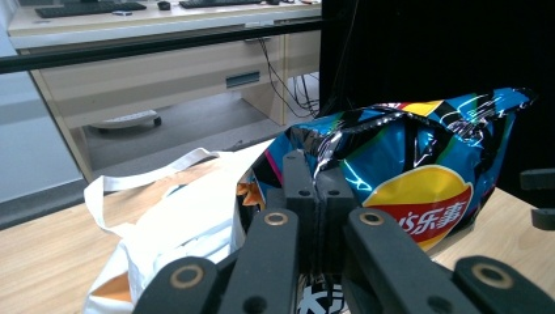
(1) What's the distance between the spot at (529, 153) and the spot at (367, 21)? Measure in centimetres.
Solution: About 88.7 cm.
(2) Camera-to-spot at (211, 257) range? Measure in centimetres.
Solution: About 39.3 cm.
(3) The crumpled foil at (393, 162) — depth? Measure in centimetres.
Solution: About 11.9 cm.
